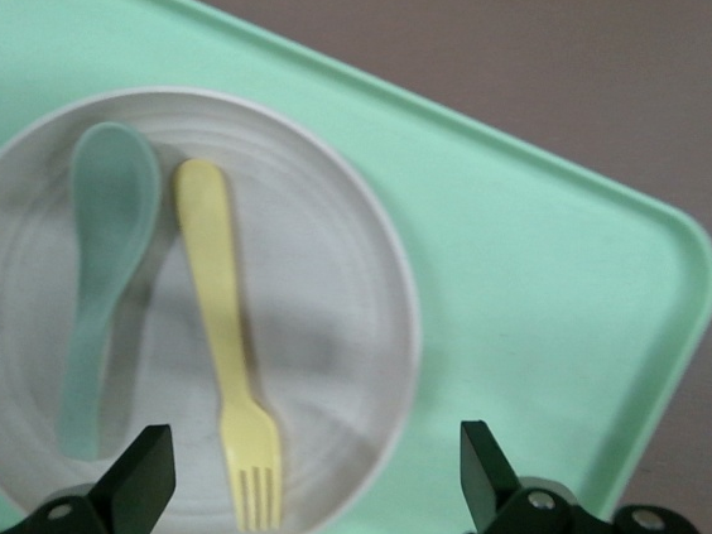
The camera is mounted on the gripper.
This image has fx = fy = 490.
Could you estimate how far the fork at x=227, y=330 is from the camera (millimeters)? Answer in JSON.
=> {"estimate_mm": 213}
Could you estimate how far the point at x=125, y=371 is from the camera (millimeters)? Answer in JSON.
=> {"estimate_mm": 221}
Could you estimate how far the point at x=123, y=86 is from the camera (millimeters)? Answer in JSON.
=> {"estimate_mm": 208}
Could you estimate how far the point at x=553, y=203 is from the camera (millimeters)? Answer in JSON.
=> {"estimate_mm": 210}
